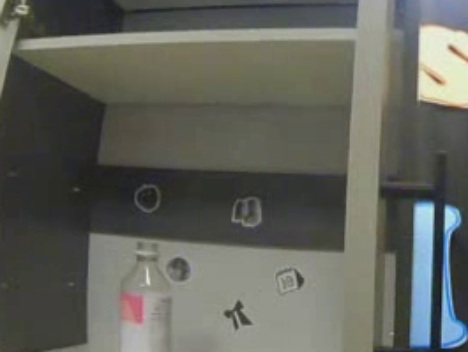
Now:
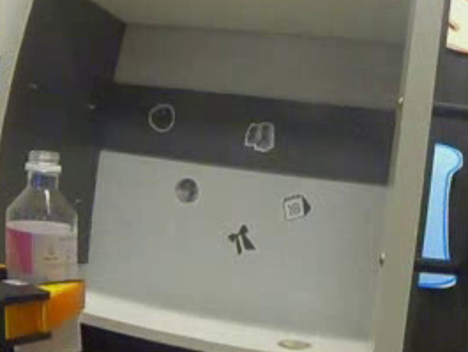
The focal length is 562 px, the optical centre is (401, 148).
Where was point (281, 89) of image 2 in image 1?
[263, 161]
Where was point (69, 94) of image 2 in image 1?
[52, 179]
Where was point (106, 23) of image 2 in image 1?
[84, 106]
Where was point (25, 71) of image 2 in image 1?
[1, 159]
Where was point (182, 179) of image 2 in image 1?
[173, 258]
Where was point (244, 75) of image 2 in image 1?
[225, 147]
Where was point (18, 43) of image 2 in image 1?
out of view
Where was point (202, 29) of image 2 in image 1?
[179, 103]
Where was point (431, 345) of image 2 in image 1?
out of view
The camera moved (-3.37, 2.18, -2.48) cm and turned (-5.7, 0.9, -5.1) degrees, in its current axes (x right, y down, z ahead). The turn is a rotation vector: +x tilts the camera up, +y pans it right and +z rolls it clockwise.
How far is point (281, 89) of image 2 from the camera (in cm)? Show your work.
Match in image 1: (263, 161)
Lens distortion: too large to triangulate
Depth by eye ≈ 85.3 cm
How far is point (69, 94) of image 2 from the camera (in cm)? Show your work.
Match in image 1: (52, 179)
Lens distortion: too large to triangulate
Depth by eye ≈ 71.9 cm
